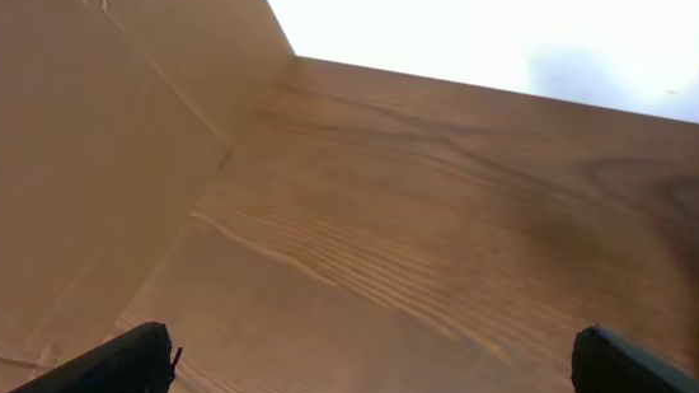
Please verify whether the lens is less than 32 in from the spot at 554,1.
Yes
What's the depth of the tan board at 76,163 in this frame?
The camera sees the tan board at 76,163 at a depth of 19.8 in.
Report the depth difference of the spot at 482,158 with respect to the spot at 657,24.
The front-to-back separation from the spot at 657,24 back to the spot at 482,158 is 5.4 in.
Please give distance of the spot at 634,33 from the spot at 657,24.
Going straight from the spot at 634,33 to the spot at 657,24 covers 0.9 in.
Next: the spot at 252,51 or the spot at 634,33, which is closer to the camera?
Of the spot at 252,51 and the spot at 634,33, nearest the camera position is the spot at 634,33.
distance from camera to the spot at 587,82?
The picture puts the spot at 587,82 at a depth of 20.3 in.
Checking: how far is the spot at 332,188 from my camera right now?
In camera coordinates, the spot at 332,188 has a depth of 23.7 in.
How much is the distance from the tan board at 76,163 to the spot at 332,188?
Going straight from the tan board at 76,163 to the spot at 332,188 covers 12.4 in.
